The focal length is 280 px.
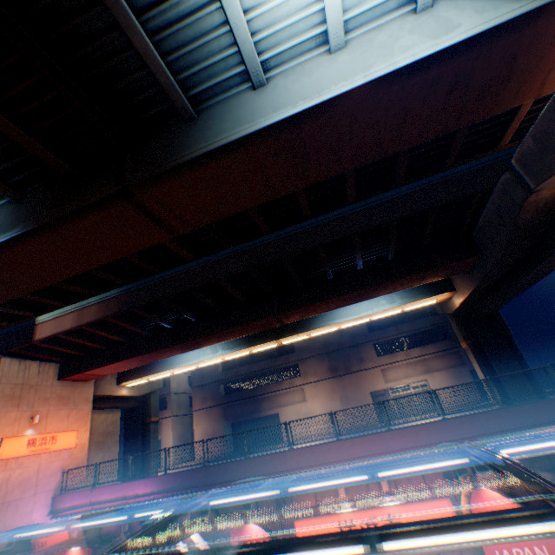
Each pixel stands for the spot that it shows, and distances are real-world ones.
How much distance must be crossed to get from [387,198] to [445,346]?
2601cm

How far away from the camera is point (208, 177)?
257 inches

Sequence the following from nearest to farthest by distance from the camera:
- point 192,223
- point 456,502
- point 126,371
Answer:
point 192,223
point 456,502
point 126,371

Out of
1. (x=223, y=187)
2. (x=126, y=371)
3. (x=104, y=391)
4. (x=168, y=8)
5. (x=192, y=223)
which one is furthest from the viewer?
(x=126, y=371)

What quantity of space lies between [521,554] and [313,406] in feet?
79.4

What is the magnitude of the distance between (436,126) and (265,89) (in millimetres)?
4037

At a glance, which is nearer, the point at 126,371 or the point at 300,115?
the point at 300,115

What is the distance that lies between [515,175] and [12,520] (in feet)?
94.9

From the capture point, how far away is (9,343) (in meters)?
17.0

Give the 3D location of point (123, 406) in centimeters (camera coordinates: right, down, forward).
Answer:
(-1456, 1228, 2637)

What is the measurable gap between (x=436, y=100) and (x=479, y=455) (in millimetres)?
7424

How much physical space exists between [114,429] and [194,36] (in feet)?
98.9

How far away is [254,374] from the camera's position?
3773 centimetres

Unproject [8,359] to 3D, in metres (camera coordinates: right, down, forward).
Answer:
(-16.28, 4.94, 16.84)

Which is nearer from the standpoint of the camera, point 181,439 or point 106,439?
point 106,439

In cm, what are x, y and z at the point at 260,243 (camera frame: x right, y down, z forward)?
(-83, -171, 1409)

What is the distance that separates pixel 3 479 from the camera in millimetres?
14958

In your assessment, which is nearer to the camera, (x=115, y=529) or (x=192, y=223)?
(x=192, y=223)

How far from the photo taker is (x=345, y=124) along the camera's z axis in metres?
5.98

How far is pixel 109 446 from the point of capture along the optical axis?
79.7 ft

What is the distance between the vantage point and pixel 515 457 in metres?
6.30

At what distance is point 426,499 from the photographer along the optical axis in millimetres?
11437

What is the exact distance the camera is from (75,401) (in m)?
19.9
